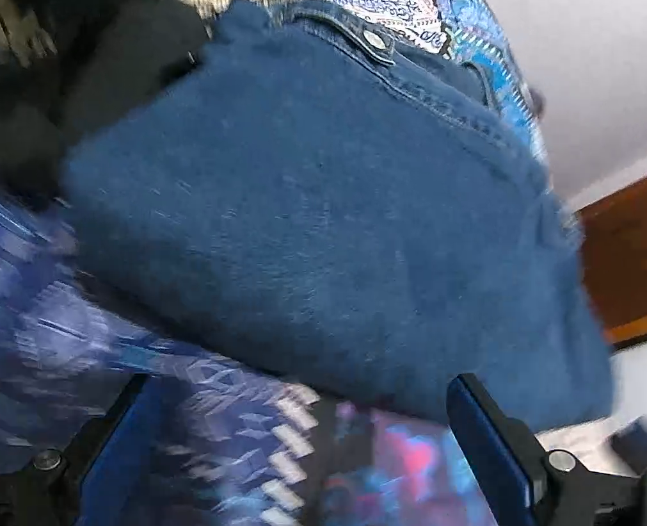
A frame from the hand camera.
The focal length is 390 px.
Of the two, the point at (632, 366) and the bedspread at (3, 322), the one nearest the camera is the bedspread at (3, 322).
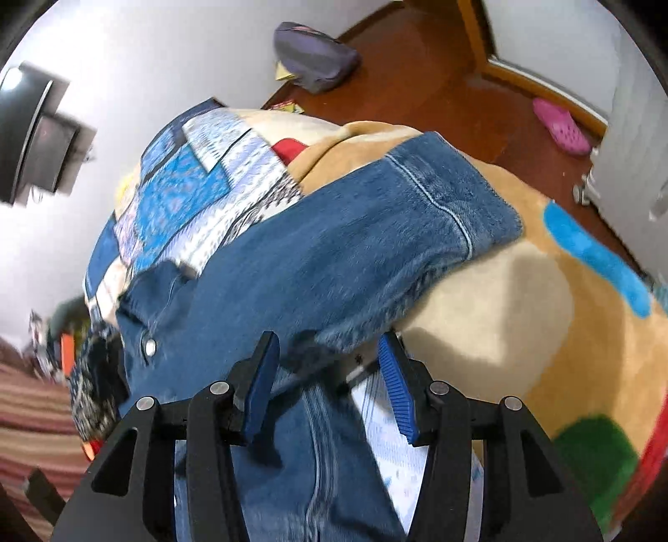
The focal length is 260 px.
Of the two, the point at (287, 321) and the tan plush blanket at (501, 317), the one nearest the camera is the tan plush blanket at (501, 317).
